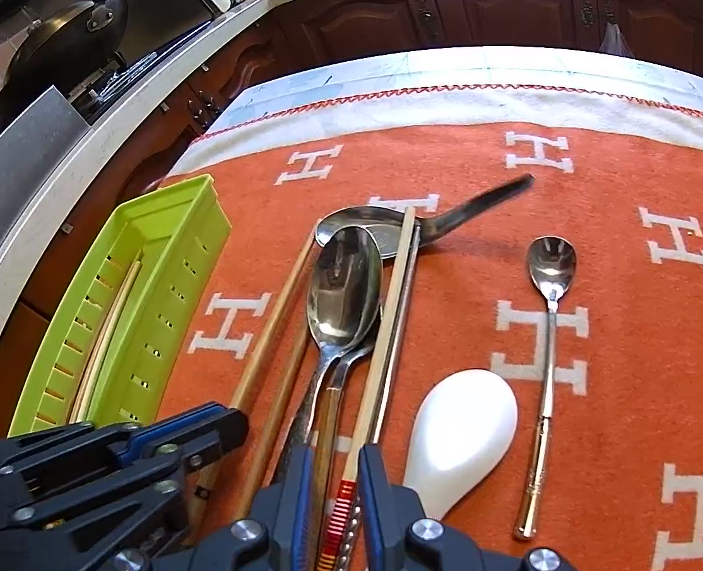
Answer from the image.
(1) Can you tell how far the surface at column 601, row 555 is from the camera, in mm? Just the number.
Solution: 96
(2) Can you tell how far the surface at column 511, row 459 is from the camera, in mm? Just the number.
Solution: 133
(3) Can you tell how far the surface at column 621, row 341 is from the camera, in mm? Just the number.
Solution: 145
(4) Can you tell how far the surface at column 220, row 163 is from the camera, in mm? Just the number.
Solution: 361
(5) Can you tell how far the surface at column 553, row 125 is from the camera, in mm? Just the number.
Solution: 248
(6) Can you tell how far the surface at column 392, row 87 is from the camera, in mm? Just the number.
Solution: 355
